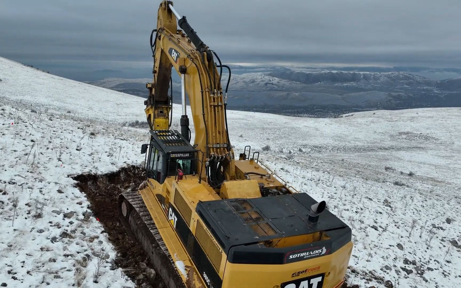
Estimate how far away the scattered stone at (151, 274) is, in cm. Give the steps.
Edge pixels: (150, 268), (150, 280)
True size ~ 30.5 cm
Size in the image = 280 - 268 = 12 px
Focal length ~ 310 px
Depth = focal length * true size / size in the image = 310 * 30.5 / 12 = 787.9 cm
